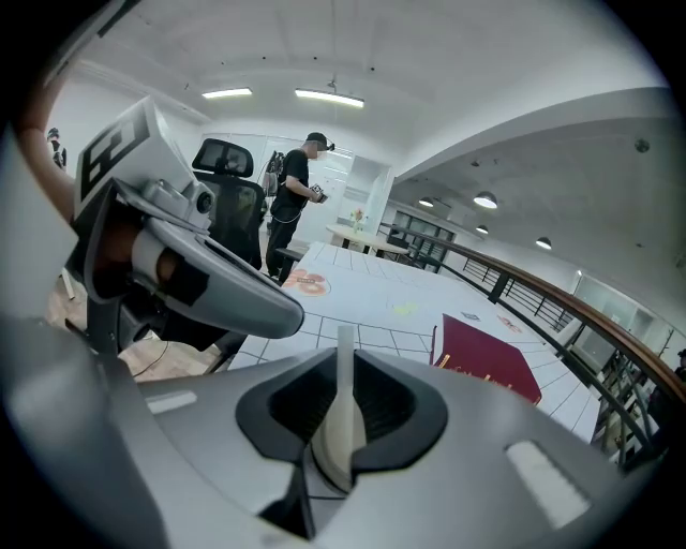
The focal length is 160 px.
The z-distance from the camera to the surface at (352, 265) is 0.62 metres.
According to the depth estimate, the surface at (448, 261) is 6.25 metres from the camera.
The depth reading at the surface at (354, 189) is 3.69 metres.
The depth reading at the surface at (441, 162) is 1.89 metres.
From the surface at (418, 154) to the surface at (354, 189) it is 1.71 metres.
